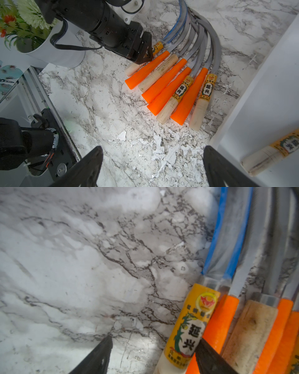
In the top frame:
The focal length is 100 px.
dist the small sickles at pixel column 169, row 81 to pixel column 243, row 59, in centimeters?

about 18.2 centimeters

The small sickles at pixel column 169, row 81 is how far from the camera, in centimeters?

about 27.3 centimeters

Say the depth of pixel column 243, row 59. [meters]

about 0.253 meters

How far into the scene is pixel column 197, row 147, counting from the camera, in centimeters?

about 23.3 centimeters

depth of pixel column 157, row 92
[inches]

about 10.5 inches

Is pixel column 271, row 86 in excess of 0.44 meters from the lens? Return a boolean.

false

